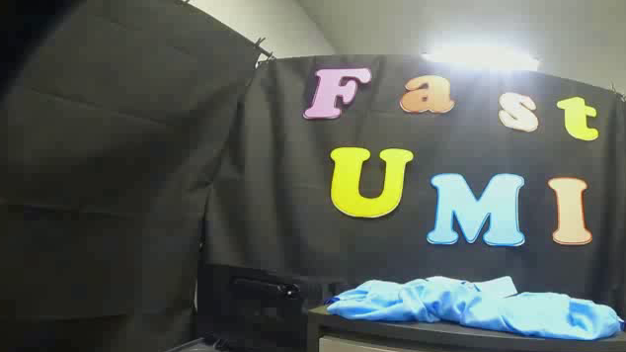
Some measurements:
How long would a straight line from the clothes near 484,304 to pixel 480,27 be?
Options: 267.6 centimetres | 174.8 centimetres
267.6 centimetres
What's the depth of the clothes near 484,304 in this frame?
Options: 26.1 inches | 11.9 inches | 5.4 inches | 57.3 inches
11.9 inches
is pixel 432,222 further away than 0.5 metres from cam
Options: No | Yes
Yes
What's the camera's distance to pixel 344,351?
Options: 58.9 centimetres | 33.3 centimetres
33.3 centimetres
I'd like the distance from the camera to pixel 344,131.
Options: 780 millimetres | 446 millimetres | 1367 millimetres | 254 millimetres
1367 millimetres
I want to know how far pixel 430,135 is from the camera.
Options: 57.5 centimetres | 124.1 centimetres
124.1 centimetres
